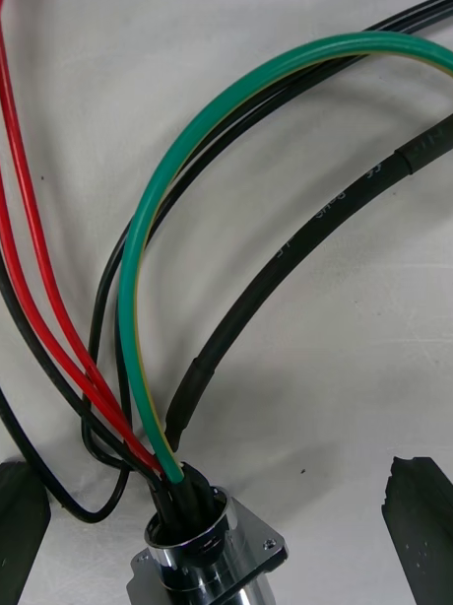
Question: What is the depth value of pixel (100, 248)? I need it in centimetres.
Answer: About 7.9 centimetres.

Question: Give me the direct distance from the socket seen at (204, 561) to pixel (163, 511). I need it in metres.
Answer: About 0.013 metres apart.

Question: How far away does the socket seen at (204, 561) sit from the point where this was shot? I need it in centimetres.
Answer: Its depth is about 8.3 centimetres.

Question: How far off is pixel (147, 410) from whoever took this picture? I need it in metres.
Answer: Pixel (147, 410) sits about 0.078 metres away.

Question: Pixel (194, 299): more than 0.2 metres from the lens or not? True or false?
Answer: false

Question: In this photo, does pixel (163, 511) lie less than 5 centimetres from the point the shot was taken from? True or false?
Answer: false

